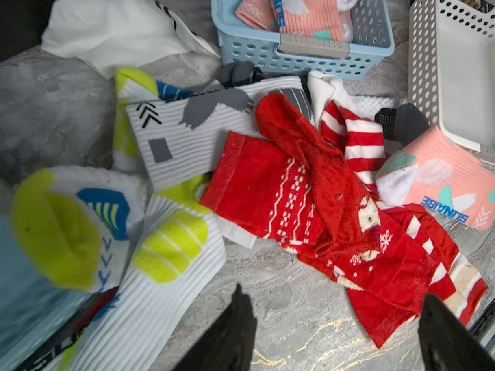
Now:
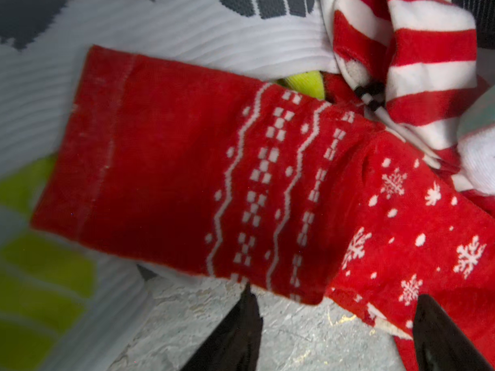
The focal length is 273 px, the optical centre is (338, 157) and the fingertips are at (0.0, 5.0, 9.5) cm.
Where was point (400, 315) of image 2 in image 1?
[350, 270]
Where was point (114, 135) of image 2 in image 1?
[236, 166]
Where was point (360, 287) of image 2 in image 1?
[331, 253]
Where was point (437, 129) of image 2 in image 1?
[366, 174]
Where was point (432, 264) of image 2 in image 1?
[366, 242]
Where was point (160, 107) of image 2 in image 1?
[253, 156]
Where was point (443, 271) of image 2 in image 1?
[372, 247]
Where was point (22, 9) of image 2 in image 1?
[196, 113]
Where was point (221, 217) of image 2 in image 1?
[277, 204]
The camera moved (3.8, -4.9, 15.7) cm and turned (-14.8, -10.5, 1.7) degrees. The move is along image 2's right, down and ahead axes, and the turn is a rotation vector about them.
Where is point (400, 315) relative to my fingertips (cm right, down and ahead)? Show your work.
Match in image 1: (350, 270)
Lens distortion: small
Without the rotation = (350, 270) rotated by (14.8, 10.5, -1.7) degrees = (401, 194)
Shift in y = 194 - 315 = -121 px
Pixels from centre = 194 - 157 = 37 px
Depth = (focal length · move down - pixels from centre · move ahead) / shift = (273 · (-4.9) - 37 · 15.7) / (-121) = (-1337.7 - 580.9) / (-121) = -1918.6 / (-121) = 15.9 cm
Right of the camera ≈ 3.6 cm
Down from the camera ≈ 8.7 cm
Offset = (right, down, depth) - fingertips = (3.6, 8.7, 15.9) - (0.0, 5.0, 9.5) = (3.6, 3.7, 6.4) cm
Between the fingers? no
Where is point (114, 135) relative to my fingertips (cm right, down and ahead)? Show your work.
Match in image 1: (236, 166)
Lens distortion: small
Without the rotation = (236, 166) rotated by (14.8, 10.5, -1.7) degrees = (288, 98)
Shift in x = 288 - 114 = 174 px
Pixels from centre = 288 - 338 = -50 px
Depth = (focal length · move right - pixels from centre · move ahead) / shift = (273 · 3.8 - (-50) · 15.7) / 174 = (1037.4 - (-785)) / 174 = 1822.4 / 174 = 10.5 cm
Right of the camera = (x - centre x) · depth / focal length = (114 - 338) · 10.5 / 273 = -8.6 cm
Down from the camera = (y - centre y) · depth / focal length = (135 - 157) · 10.5 / 273 = -0.8 cm
Offset = (right, down, depth) - fingertips = (-8.6, -0.8, 10.5) - (0.0, 5.0, 9.5) = (-8.6, -5.8, 1.0) cm
Between the fingers? no
